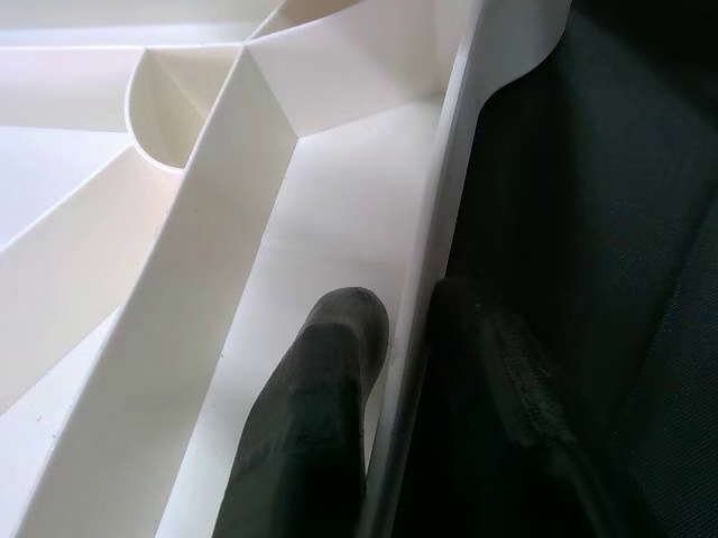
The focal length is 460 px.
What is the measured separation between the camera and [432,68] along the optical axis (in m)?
0.14

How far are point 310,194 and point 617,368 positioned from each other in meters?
0.10

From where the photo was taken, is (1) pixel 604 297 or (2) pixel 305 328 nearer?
(2) pixel 305 328

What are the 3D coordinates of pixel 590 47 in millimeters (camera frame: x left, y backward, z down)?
(-76, -151, -73)

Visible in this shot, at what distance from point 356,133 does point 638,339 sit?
0.11m

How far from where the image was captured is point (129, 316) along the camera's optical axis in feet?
0.33

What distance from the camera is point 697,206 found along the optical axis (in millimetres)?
118

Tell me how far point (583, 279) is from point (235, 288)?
3.85 inches

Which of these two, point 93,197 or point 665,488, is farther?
point 93,197

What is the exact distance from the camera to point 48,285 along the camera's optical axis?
0.454ft

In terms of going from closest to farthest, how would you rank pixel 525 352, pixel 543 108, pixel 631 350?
pixel 525 352 → pixel 631 350 → pixel 543 108

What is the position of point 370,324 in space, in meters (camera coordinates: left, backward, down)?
(-0.001, -0.084, 0.010)

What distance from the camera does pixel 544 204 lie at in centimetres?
13.1

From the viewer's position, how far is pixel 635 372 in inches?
4.03

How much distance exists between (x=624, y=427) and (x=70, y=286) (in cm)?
15.7

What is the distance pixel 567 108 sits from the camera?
0.14 m

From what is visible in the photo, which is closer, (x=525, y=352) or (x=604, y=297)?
(x=525, y=352)

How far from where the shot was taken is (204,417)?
12.7 cm

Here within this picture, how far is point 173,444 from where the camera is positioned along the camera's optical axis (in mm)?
118

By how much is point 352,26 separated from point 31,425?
0.15m

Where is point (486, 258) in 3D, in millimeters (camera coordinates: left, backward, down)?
(-36, -133, -3)

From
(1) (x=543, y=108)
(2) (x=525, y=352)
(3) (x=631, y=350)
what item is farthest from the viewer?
(1) (x=543, y=108)

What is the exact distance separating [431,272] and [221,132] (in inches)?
3.15
